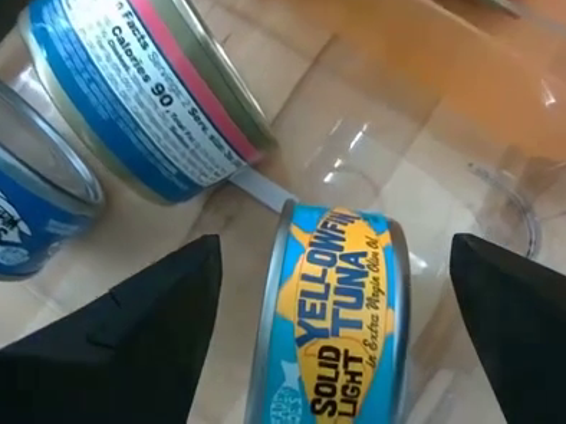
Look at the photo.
The tuna can located at (332, 332) is located 2 cm from the end effector's fingertips.
